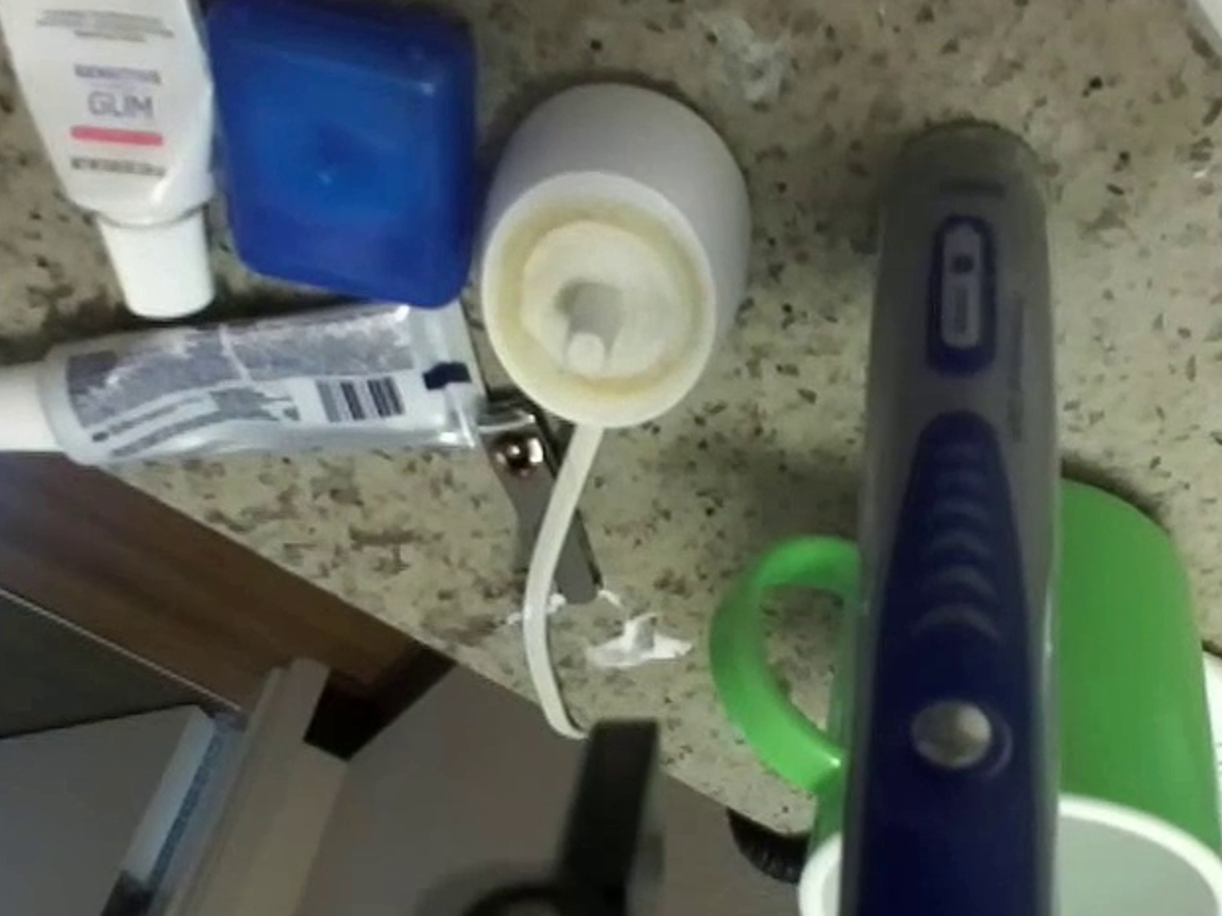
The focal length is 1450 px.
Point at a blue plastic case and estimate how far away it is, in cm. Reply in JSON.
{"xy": [338, 152], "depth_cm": 23.6}
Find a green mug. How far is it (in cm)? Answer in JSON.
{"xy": [1140, 686], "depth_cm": 25.5}
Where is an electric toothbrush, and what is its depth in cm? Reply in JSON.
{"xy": [958, 543], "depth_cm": 18.0}
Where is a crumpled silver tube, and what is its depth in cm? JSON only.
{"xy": [241, 385], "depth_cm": 28.4}
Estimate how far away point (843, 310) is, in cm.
27.0
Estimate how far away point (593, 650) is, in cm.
35.4
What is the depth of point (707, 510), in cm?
31.3
